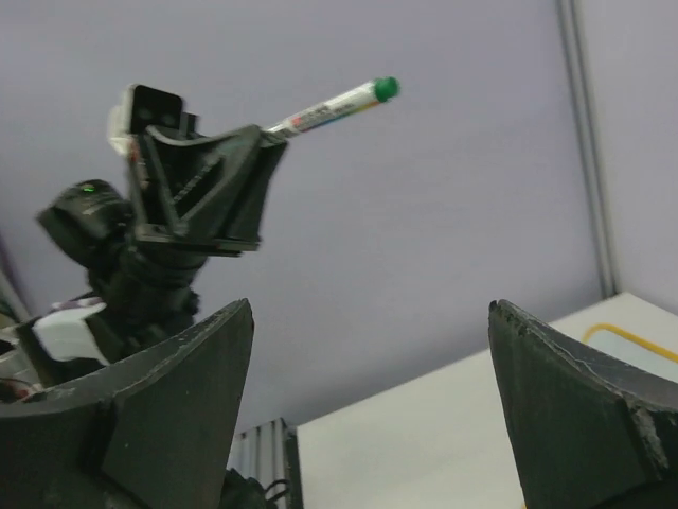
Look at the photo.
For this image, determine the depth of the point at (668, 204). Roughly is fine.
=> 0.70 m
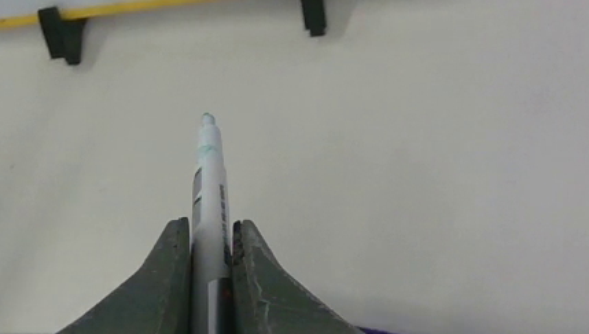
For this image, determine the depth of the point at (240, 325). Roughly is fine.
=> 0.10 m
